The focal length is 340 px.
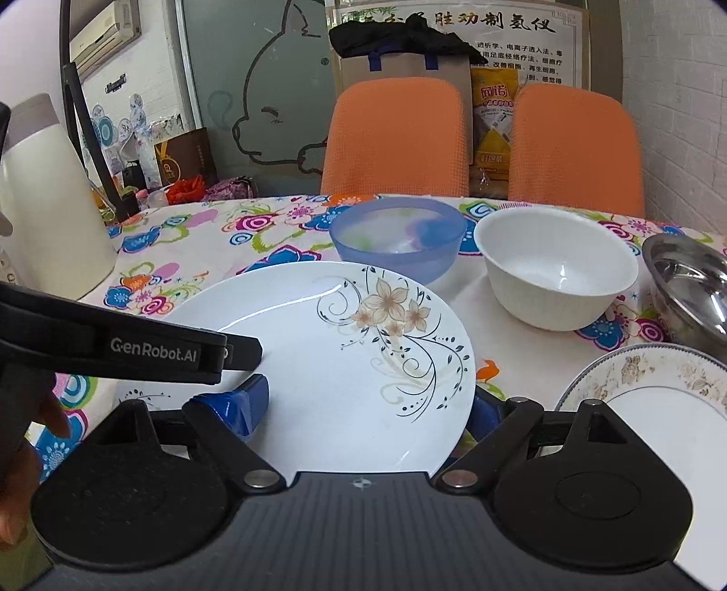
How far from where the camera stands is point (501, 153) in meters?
0.983

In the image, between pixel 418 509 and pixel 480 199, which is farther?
pixel 480 199

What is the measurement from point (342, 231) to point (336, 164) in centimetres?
62.9

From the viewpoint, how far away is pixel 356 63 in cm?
91.4

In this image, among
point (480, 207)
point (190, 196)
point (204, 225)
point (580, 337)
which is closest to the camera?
point (580, 337)

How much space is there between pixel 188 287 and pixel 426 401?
0.250m

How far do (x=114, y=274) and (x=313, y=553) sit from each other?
42.7cm

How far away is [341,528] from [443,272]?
20.9 centimetres

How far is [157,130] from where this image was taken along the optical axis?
1505 mm

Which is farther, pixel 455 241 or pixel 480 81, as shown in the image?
pixel 480 81

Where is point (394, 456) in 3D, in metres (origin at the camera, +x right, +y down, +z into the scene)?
(0.012, 0.062, 0.123)

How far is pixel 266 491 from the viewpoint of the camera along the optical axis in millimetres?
52

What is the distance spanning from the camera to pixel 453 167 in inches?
27.80

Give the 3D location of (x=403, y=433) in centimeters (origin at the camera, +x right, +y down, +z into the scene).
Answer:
(1.6, 5.5, 13.1)

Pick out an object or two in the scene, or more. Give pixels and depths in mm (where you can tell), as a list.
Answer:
- gold-rimmed plate (655, 400)
- floral plate (328, 346): 173 mm
- blue bowl (396, 237): 303 mm

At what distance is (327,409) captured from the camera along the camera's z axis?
146 millimetres

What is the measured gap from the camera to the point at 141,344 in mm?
81

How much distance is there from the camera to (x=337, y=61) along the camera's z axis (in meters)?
1.047
